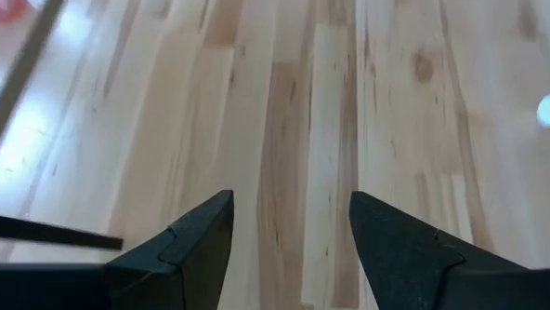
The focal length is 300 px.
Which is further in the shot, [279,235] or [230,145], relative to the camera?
[230,145]

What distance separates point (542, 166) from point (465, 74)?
10.2cm

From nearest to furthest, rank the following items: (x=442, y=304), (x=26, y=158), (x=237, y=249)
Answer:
(x=442, y=304) < (x=237, y=249) < (x=26, y=158)

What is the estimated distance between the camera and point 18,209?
284 millimetres

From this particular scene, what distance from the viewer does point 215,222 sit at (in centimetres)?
7.8

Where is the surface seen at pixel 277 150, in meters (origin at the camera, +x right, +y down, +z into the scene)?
(0.002, -0.004, 0.282)

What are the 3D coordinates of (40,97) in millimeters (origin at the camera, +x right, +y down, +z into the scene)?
(-265, -65, 332)

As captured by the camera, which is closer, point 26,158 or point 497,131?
point 497,131

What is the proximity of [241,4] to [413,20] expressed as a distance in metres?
0.195

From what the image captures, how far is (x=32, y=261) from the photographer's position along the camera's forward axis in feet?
0.867

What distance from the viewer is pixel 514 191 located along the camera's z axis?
248 mm

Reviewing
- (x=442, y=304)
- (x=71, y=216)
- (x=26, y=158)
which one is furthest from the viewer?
(x=26, y=158)

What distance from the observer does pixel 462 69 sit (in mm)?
294

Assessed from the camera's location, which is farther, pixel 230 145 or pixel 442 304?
pixel 230 145

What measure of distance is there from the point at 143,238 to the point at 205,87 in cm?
15.9

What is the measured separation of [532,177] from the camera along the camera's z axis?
0.823 feet

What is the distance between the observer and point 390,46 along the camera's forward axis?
0.312 m

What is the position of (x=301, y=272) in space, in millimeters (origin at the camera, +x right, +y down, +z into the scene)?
(21, 94, 241)

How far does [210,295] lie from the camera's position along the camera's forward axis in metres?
0.076

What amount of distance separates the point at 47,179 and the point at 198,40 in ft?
0.697

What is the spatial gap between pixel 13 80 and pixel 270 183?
0.189 metres

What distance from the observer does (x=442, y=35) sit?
1.017 feet

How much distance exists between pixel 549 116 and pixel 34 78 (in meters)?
0.524
